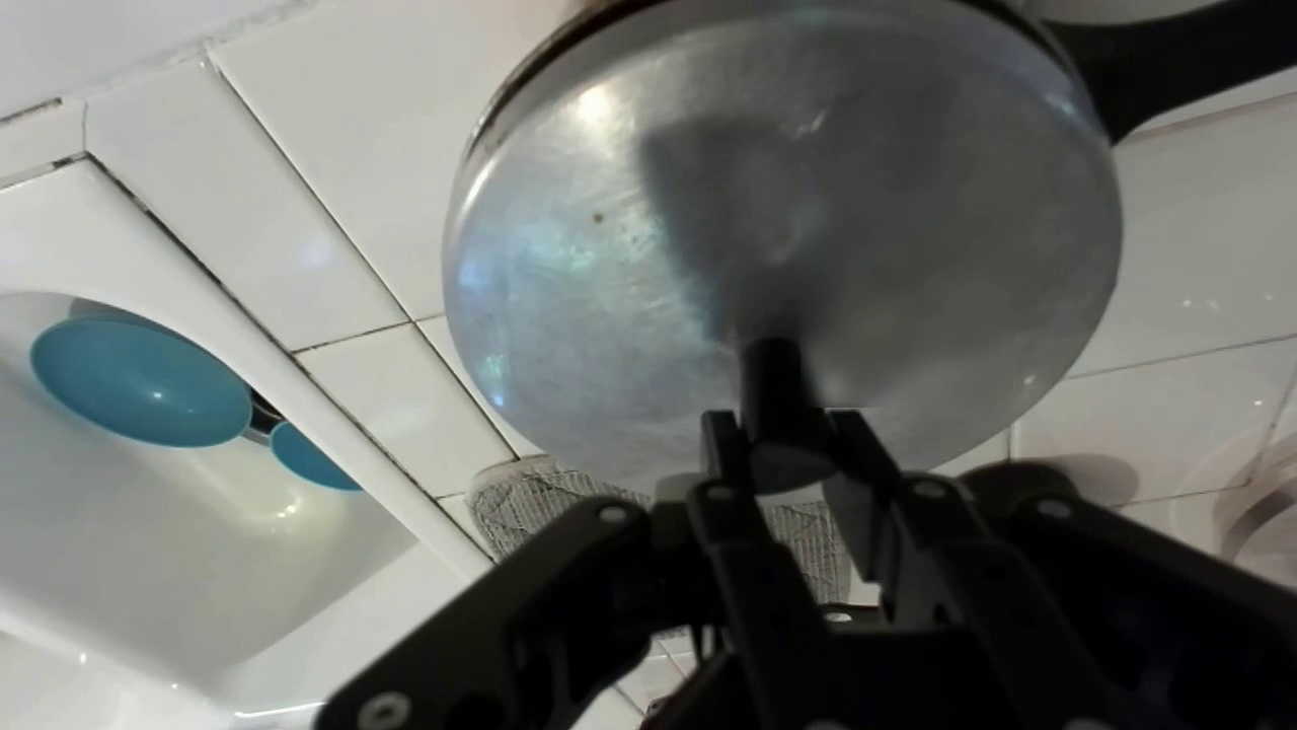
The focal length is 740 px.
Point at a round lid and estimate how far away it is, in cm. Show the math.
Pixel: (804, 170)
Endpoints: (444, 263), (1118, 206)
Apparent span = sqrt((1118 - 444)^2 + (263 - 206)^2) = 676 px
Physical span: about 13.9 cm
Distance = focal length * physical span / apparent span = 740 * 13.9 / 676 = 15.2 cm
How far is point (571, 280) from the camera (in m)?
0.162
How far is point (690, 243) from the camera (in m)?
0.153
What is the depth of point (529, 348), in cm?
17.8
